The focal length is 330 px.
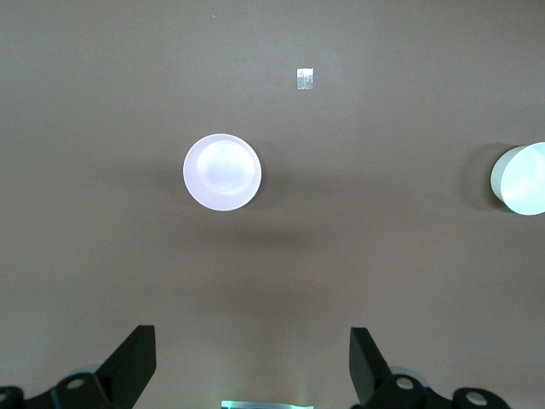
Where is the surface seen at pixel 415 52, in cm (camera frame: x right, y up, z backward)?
(21.6, 24.1, -50.6)

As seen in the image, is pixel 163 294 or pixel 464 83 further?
pixel 163 294

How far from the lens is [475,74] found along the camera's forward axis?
0.517 meters

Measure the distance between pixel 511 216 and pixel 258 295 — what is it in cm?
48.2

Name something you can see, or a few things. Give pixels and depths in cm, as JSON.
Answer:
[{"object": "white bowl", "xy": [521, 179], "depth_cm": 55.9}, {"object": "pink bowl", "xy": [222, 170], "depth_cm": 55.0}]

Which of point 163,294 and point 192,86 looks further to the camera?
point 163,294

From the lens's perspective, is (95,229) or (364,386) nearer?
(364,386)

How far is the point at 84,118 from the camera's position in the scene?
0.521 meters

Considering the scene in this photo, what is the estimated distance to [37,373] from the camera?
661 millimetres

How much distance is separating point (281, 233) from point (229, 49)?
0.308 meters

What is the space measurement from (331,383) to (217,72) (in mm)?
638

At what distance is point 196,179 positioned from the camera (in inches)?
21.21

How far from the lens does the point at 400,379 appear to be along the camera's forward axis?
10.5 centimetres

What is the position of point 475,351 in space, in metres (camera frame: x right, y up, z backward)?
(0.412, -0.295, -0.673)

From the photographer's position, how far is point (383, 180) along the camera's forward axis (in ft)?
1.847

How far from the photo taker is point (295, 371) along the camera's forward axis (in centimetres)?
67.6

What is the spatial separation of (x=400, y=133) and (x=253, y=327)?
446 mm

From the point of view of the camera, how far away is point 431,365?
2.232ft
